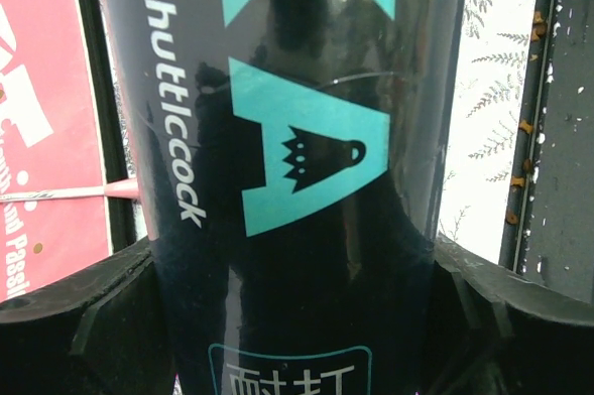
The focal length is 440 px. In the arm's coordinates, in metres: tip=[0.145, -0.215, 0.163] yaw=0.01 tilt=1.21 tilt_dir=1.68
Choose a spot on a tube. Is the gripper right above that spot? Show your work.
Tube: at (282, 126)
Going straight down, the gripper lands at: (302, 225)
Gap right in the picture ≈ 0.020 m (as if seen from straight overhead; perspective puts the point's pixel left of the landing spot)
Gap up in the picture ≈ -0.004 m
Picture right, in the arm's axes = (cos(yaw), sin(yaw)) = (cos(0.01), sin(0.01)) = (1.000, 0.010)
Picture up, in the arm's axes = (-sin(yaw), cos(yaw)) = (-0.010, 1.000)
Move = gap right · picture right + gap up · picture up = 0.020 · (1.000, 0.010) + (-0.004) · (-0.010, 1.000) = (0.020, -0.004) m
New position = tip + move = (0.145, -0.215) + (0.020, -0.004) = (0.165, -0.219) m
Length of the move = √(0.020² + (-0.004)²) = 0.02040 m
Lined up (within 0.02 m)? 0.02040 ≥ 0.02, so no
